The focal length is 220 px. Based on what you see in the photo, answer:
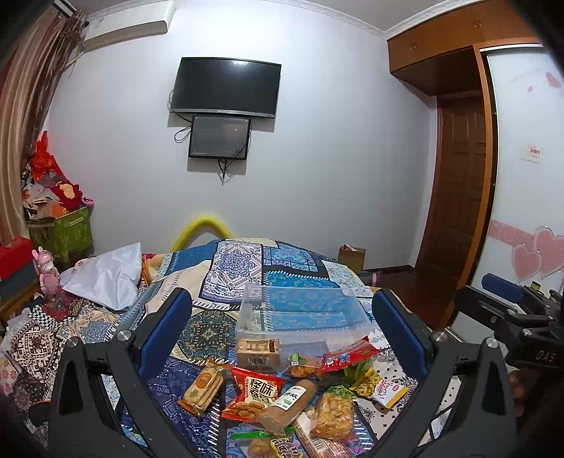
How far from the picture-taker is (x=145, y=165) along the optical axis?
1.252m

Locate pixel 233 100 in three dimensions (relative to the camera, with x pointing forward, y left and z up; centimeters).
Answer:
(122.7, 32.1, 83.2)

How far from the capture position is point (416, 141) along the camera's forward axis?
1.750m

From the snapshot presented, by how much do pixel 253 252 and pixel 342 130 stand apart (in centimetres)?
130.3

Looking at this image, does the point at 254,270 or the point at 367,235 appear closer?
the point at 254,270

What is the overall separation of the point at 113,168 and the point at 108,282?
3.237 ft

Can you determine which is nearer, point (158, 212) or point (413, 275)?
point (158, 212)

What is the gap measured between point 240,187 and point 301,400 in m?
1.394

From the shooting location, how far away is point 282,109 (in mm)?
1393

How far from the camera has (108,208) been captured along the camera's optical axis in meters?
1.239

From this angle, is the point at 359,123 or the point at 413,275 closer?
the point at 359,123

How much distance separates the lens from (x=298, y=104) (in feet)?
4.617

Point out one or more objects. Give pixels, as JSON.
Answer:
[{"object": "clear box", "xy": [302, 313]}]

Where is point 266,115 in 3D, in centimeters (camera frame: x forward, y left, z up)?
(131.2, 10.8, 75.0)

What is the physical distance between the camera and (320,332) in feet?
1.421

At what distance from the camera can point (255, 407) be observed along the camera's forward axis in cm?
21.5

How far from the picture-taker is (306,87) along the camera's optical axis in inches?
54.39

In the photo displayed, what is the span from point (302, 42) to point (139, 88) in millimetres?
1294
